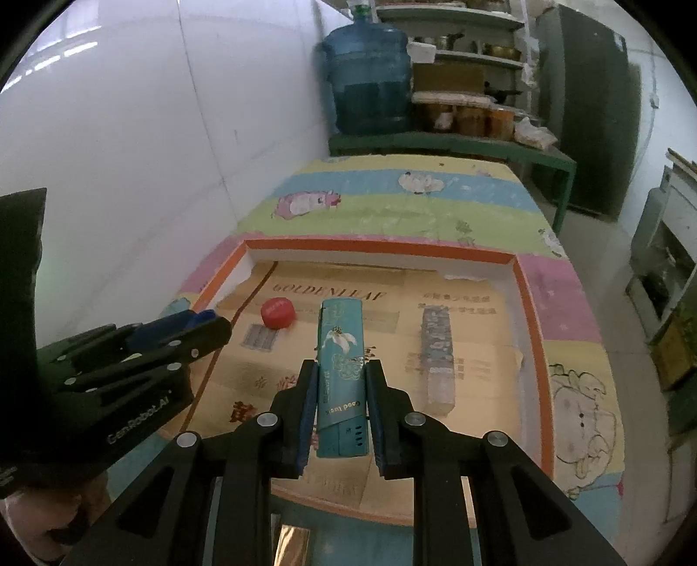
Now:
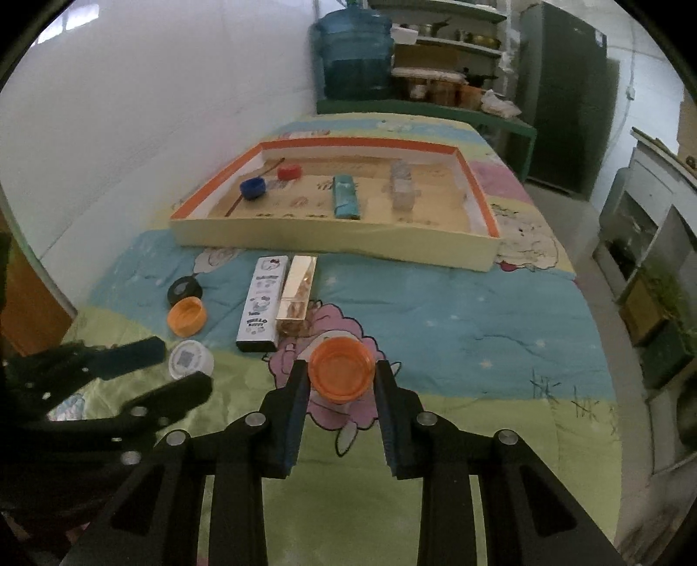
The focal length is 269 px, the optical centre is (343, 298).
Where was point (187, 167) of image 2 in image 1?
[161, 274]
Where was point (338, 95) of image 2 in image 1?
[352, 129]
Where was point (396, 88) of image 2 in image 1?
[417, 116]
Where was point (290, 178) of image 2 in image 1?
[279, 326]
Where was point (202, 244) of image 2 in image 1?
hidden
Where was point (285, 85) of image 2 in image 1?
[286, 127]
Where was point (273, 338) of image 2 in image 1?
out of view
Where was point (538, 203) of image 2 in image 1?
[569, 231]
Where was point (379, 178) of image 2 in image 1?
[405, 332]
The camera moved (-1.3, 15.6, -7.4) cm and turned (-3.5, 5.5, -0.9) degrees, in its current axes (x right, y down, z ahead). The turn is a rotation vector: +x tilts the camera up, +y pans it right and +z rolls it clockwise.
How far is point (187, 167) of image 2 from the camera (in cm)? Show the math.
Match in image 1: (161, 274)
Lens distortion: too large to triangulate
Depth by eye: about 33.7 cm
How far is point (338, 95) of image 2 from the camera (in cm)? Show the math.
Match in image 1: (352, 129)
Lens distortion: too large to triangulate
Depth by eye: about 77.7 cm
